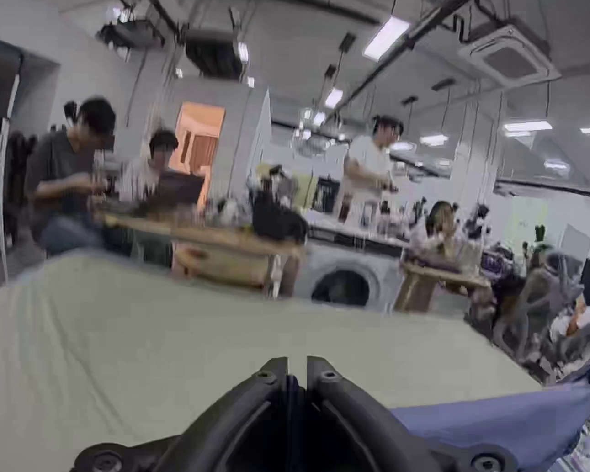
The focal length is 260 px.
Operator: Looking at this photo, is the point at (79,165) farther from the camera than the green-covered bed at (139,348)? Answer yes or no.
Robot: Yes.
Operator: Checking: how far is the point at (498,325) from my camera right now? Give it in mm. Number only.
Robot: 1218
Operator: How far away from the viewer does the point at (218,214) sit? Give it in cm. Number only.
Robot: 125.0
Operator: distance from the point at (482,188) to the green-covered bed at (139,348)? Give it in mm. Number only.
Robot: 7544
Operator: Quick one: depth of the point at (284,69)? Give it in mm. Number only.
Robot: 7450
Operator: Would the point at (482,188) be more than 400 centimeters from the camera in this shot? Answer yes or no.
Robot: Yes.
